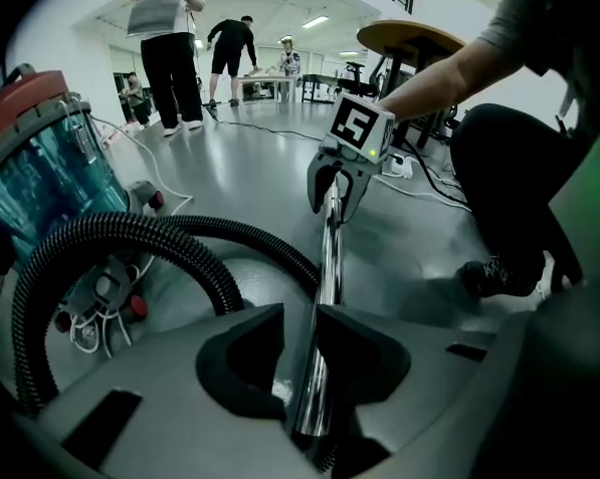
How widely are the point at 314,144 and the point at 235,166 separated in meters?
0.445

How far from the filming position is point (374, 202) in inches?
17.58

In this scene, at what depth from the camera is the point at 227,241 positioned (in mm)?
315

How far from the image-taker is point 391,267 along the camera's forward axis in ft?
1.011

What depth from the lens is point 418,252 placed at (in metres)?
0.339

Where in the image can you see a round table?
(410, 37)

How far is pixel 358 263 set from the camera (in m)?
0.310

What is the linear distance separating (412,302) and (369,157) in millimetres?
288

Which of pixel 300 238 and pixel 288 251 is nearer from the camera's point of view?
pixel 288 251

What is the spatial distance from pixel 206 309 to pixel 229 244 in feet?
0.459

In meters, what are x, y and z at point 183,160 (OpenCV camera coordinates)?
(-0.566, -0.379, 0.570)

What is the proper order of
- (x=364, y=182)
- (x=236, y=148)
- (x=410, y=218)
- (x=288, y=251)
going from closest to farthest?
(x=364, y=182) < (x=288, y=251) < (x=410, y=218) < (x=236, y=148)

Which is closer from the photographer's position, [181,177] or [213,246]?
[213,246]

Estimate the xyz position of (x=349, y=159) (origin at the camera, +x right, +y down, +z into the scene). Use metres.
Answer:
(0.075, -0.121, 0.207)

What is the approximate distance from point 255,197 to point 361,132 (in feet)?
1.083

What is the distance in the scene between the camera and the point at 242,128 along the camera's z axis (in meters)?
0.902

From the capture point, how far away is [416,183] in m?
0.580

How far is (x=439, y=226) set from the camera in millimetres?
413
